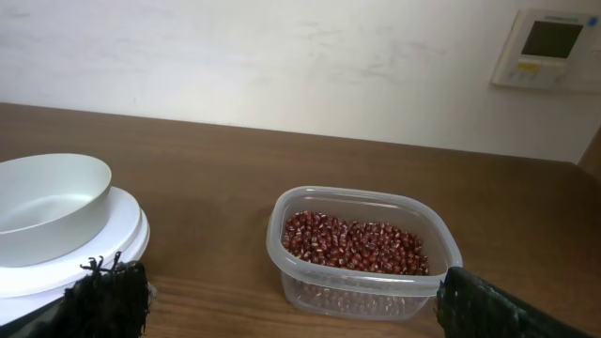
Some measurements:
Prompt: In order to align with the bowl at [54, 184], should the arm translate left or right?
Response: left

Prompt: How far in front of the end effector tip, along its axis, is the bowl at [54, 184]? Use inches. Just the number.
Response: 7.8

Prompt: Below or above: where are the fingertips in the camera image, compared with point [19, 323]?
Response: above

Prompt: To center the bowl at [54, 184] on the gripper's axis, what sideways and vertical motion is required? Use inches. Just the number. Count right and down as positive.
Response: -9.8, 2.8

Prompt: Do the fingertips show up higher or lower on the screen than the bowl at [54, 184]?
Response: lower

